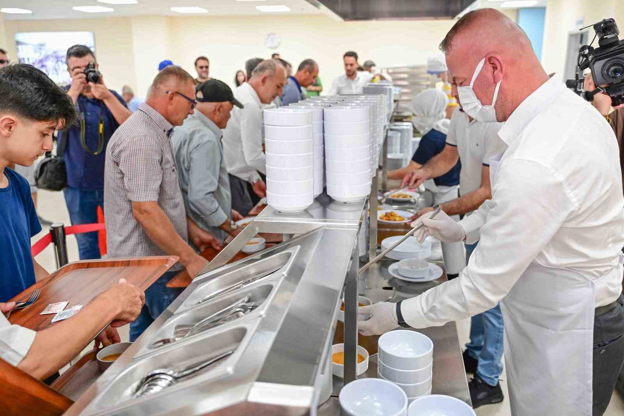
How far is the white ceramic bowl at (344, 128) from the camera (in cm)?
118.7
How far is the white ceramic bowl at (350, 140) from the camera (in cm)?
119.6
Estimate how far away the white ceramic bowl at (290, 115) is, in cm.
105.1
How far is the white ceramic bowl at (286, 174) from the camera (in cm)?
109.3
